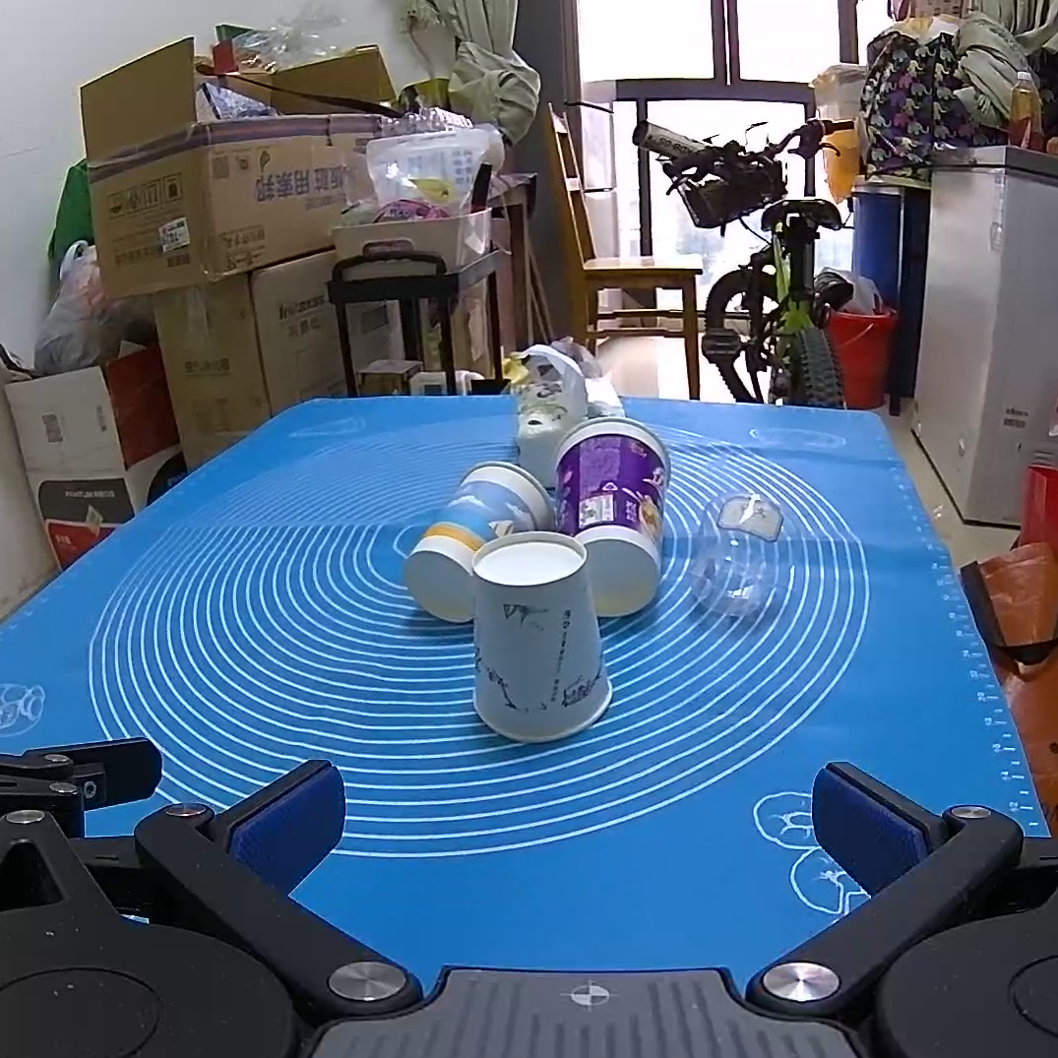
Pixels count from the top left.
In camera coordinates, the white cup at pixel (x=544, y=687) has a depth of 321 mm.
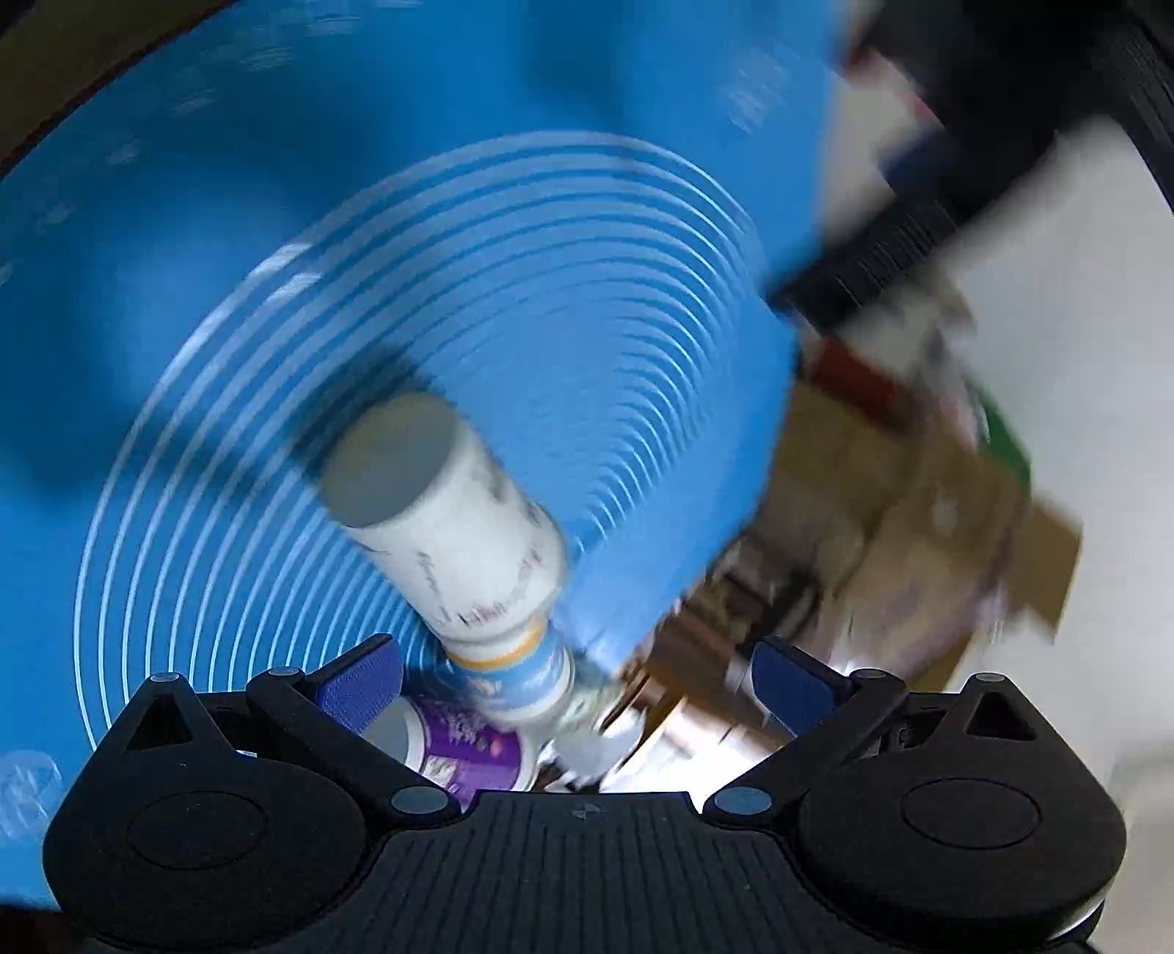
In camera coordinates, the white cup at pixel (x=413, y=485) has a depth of 148 mm.
